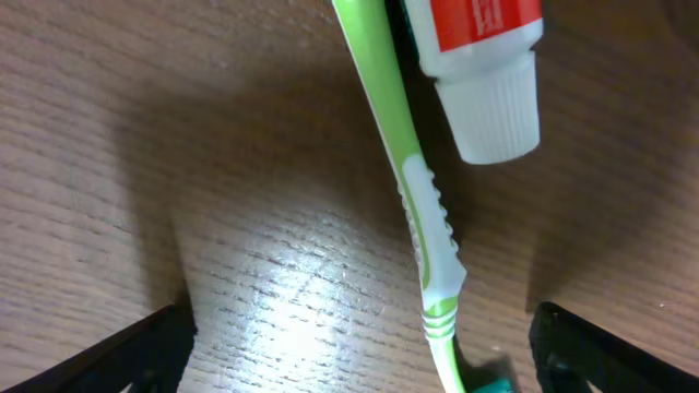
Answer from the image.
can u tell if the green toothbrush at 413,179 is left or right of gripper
Right.
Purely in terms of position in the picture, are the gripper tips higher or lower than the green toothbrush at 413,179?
Lower.
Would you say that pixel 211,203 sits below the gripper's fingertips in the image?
No.
